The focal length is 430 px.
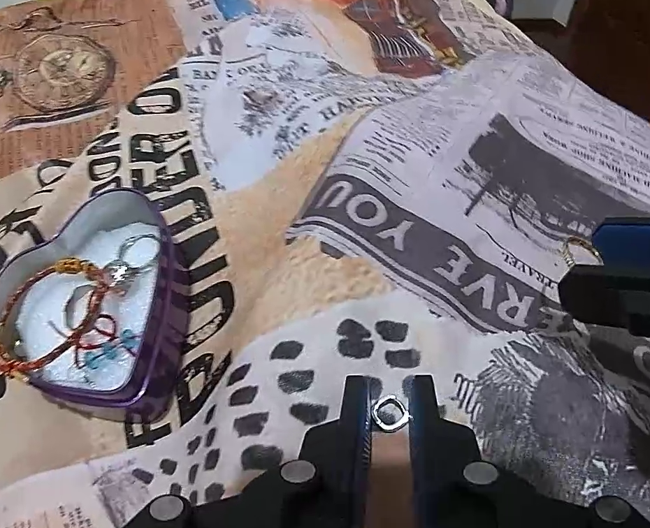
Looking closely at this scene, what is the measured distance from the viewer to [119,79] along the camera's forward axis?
1.359ft

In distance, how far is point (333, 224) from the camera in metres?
0.161

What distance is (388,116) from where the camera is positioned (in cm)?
21.0

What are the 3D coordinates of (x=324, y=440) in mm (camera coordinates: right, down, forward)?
(-1, 40, 91)

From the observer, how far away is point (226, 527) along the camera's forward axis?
6.8 centimetres

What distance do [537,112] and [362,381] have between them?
0.226m

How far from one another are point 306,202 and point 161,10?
1.692 ft

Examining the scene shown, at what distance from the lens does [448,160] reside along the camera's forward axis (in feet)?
0.628

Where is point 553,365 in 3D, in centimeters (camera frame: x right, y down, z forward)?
(7.3, 3.3, 12.2)

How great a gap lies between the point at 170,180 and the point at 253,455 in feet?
0.548

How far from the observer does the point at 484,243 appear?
0.161 m

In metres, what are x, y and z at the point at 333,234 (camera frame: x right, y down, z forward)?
(0.003, -0.011, 0.158)

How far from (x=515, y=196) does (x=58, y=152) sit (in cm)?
39.4

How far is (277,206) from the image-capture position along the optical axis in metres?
0.200

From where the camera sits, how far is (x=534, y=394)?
116 mm

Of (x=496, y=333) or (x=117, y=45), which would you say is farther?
(x=117, y=45)

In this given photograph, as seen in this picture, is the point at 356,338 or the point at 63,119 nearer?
the point at 356,338

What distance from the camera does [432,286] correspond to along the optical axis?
145 millimetres

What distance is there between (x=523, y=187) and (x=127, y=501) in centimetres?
22.7

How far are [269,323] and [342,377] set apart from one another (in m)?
0.033

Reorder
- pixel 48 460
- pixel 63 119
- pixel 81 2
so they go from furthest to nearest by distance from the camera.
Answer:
pixel 81 2 → pixel 63 119 → pixel 48 460

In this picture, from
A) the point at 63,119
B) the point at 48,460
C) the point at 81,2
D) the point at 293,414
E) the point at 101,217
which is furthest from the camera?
the point at 81,2
